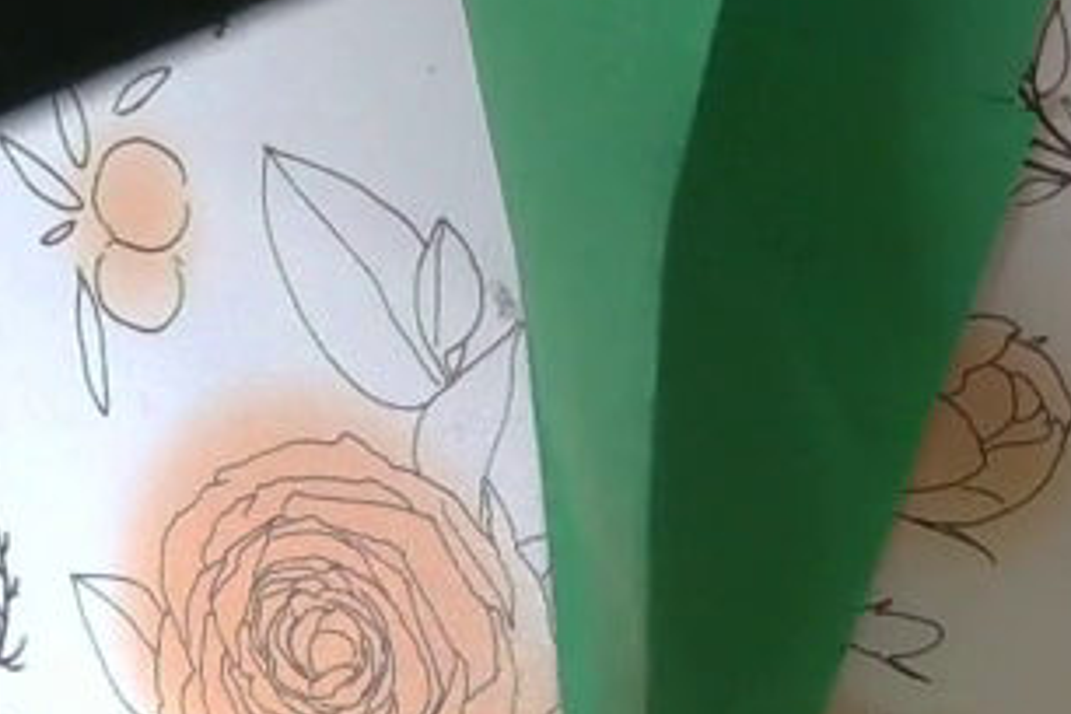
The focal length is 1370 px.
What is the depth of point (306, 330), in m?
0.12
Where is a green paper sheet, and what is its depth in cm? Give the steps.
Position in the image: (757, 36)
Opposite edges: (480, 78), (1002, 213)
Apparent size = √((1002 - 480)² + (213 - 78)²) = 539 px
Actual size ≈ 4.3 cm
Distance from the camera = focal length · actual size / apparent size = 1370 · 4.3 / 539 = 10.9 cm
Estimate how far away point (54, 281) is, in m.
0.13
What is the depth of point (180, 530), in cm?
12.6
